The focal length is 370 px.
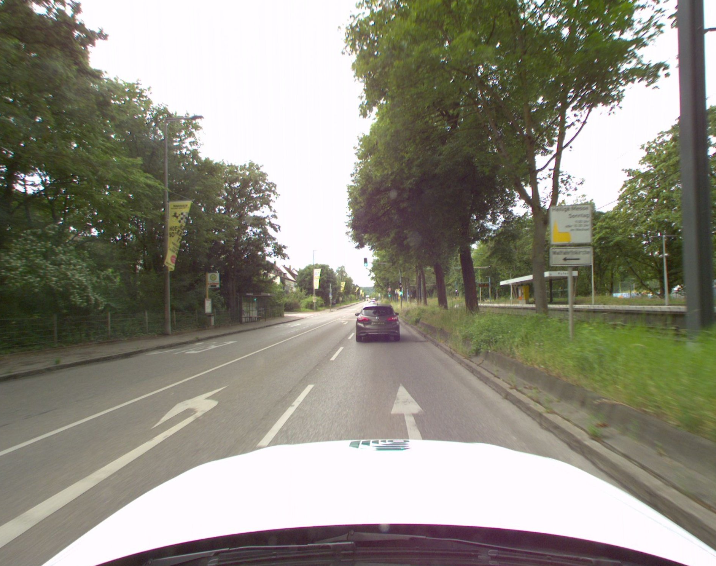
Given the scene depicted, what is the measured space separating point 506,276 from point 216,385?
5029 centimetres

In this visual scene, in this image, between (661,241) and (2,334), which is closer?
(2,334)

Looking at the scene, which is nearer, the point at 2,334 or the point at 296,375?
the point at 296,375

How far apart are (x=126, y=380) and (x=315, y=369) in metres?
4.01

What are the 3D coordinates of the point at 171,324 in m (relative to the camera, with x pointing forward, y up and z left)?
(20.80, -2.27, 10.25)

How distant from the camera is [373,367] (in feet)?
28.2

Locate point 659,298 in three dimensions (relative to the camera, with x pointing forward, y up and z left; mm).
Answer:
(25379, -1139, -21542)

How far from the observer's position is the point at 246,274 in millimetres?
29785

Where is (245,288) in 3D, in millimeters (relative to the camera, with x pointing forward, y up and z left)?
(31719, -520, 9458)

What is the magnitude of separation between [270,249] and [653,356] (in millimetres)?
28924

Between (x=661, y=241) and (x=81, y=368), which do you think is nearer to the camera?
(x=81, y=368)

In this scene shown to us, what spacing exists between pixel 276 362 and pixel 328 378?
259 centimetres

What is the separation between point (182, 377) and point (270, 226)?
23.5m

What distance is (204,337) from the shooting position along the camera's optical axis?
18.5 m

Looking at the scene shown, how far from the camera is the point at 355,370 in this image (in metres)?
8.34

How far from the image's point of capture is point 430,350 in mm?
11384

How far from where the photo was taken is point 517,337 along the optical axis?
7671mm

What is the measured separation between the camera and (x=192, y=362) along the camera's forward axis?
10364 millimetres

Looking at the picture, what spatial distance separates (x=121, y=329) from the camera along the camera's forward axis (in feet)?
54.0

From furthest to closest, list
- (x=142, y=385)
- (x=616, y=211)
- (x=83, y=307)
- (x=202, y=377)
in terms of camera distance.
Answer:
1. (x=616, y=211)
2. (x=83, y=307)
3. (x=202, y=377)
4. (x=142, y=385)

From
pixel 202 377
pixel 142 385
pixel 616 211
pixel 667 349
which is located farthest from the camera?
pixel 616 211

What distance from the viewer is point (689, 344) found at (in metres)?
4.19

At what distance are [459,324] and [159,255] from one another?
1746 centimetres
